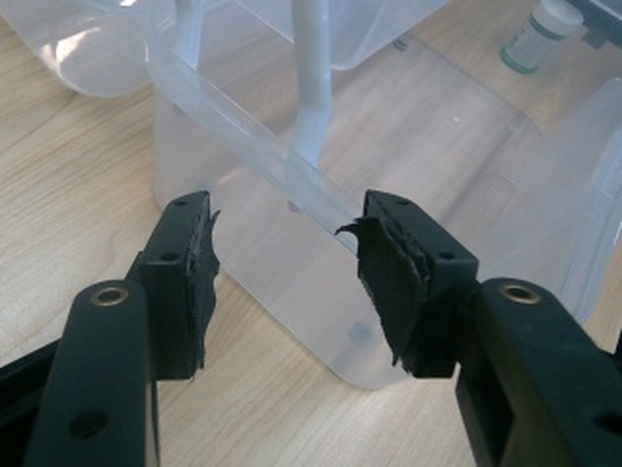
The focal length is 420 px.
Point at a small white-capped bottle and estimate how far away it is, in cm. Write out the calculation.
Pixel: (554, 20)
Edges: (527, 22), (552, 47)
Apparent span = √((552 - 527)² + (47 - 22)²) = 35 px
Real span ≈ 3.2 cm
Depth = focal length · real span / apparent span = 420 · 3.2 / 35 = 38.4 cm
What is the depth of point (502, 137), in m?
0.345
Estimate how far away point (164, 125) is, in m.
0.186
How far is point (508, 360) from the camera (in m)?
0.061
